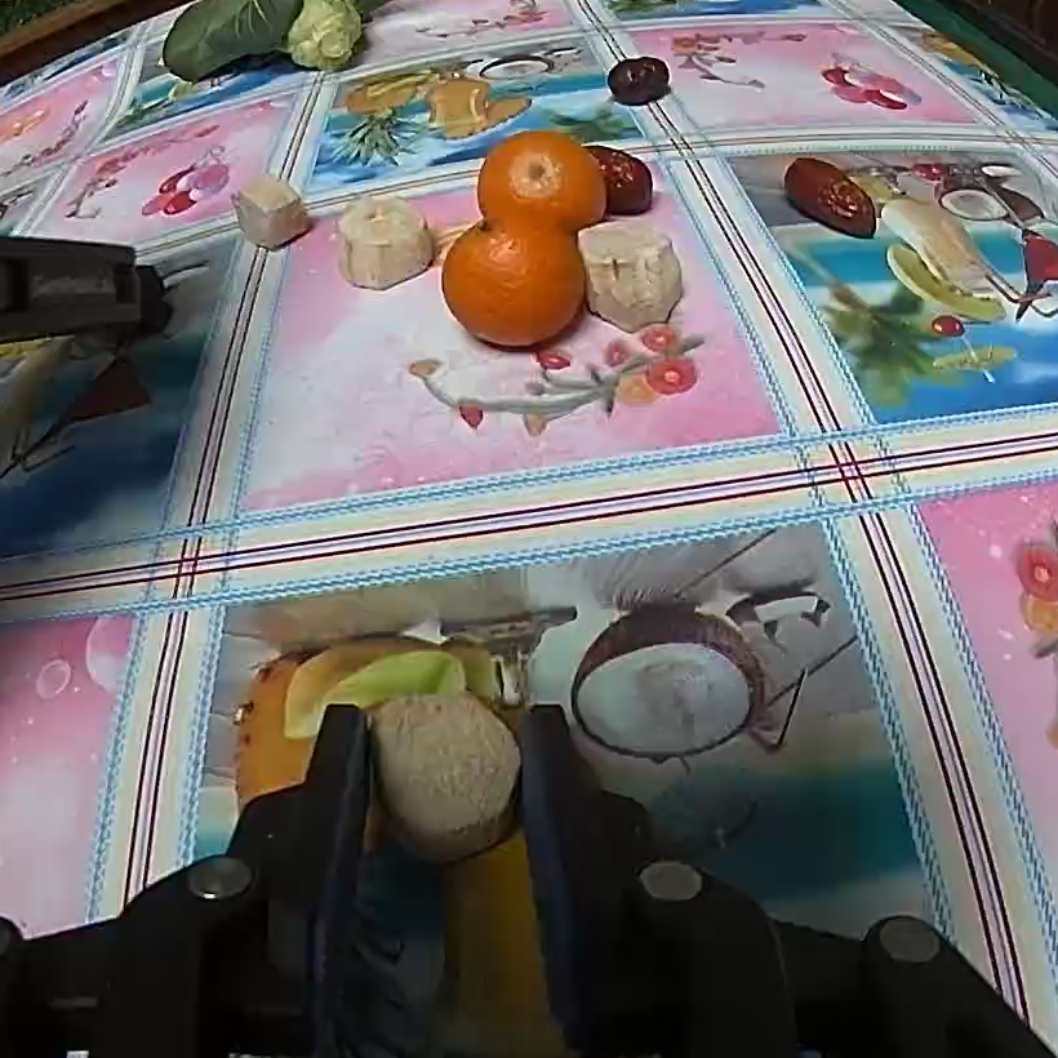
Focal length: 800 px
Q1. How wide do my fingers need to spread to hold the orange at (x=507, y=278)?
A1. 3 cm.

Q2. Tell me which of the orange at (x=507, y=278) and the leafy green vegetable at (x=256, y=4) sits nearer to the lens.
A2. The orange.

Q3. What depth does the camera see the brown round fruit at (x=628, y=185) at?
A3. 20 cm.

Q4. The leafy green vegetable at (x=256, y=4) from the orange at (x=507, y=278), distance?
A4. 29 cm.

